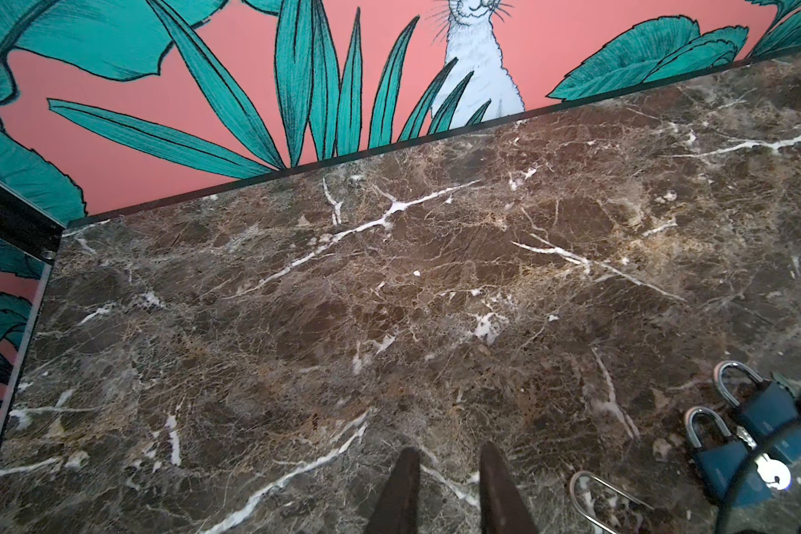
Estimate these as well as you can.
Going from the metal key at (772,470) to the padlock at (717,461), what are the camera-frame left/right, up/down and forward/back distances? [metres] 0.05 metres to the left; 0.01 metres up; 0.01 metres back
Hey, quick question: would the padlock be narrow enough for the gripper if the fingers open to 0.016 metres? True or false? false
